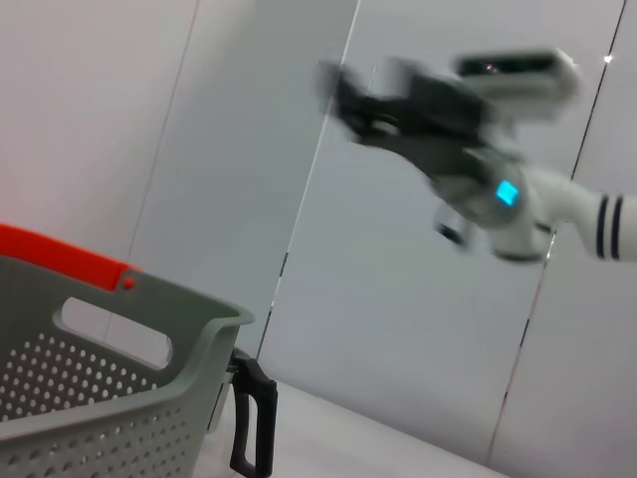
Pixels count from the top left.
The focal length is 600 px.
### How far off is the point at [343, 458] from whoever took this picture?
Estimated at 0.738 meters.

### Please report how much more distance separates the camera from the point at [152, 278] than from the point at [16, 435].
Estimated 0.224 meters.

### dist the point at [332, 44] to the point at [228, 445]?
Around 0.640 meters, point to point.

